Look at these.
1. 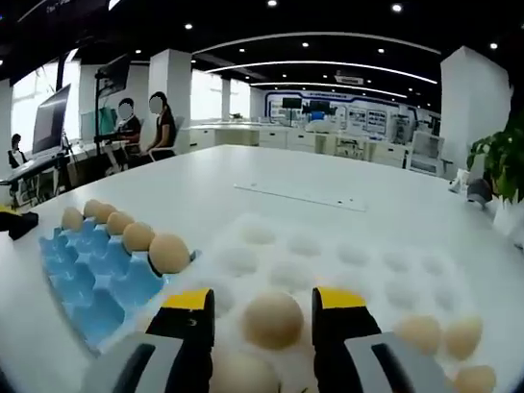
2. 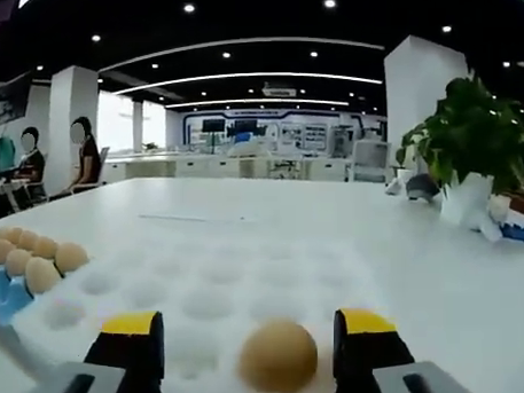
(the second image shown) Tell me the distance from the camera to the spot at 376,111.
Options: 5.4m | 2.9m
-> 5.4m
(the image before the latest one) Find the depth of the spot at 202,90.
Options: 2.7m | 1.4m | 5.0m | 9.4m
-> 5.0m
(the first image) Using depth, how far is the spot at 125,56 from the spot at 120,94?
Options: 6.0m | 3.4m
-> 3.4m
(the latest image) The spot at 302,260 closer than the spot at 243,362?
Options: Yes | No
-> No
